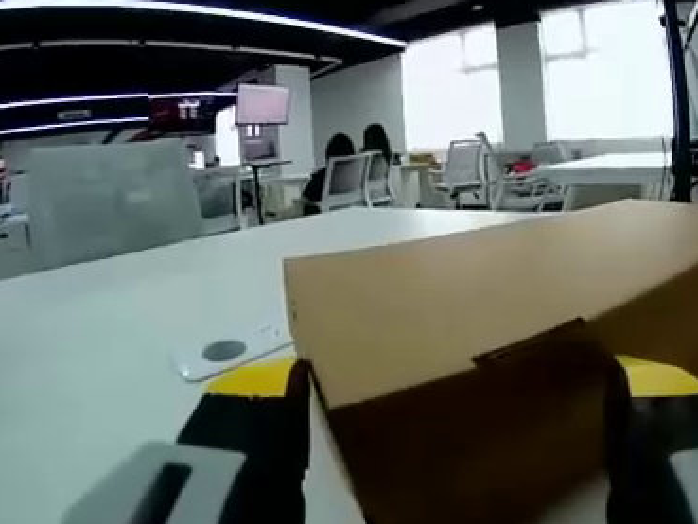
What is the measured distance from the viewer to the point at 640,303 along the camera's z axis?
0.387 feet

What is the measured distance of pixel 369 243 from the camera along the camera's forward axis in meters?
0.685

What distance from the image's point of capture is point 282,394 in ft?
0.332

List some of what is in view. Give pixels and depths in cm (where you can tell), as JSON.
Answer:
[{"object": "small flat white card", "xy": [227, 352], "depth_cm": 32.6}, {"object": "white table", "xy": [42, 375]}, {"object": "pole", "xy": [680, 91], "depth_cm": 65.2}, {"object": "closed brown cardboard shoe box", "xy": [553, 337], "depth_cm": 10.6}]

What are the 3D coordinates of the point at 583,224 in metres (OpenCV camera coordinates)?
(0.165, -0.023, 0.247)

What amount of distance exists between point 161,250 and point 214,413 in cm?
76.6

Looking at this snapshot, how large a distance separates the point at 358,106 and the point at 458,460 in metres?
6.396

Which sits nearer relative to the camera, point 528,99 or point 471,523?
point 471,523

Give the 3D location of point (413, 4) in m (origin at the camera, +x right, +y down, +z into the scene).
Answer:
(0.665, -3.188, 4.185)

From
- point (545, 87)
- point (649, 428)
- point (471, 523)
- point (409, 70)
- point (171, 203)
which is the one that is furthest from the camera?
point (409, 70)

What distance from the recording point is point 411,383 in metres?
0.097

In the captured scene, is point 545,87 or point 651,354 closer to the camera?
point 651,354

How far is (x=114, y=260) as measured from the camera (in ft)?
2.322

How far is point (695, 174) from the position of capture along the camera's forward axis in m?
0.668

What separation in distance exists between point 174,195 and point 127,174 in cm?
13.2

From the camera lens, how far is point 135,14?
3373 millimetres

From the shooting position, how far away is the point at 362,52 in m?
5.565

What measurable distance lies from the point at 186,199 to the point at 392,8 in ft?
15.649
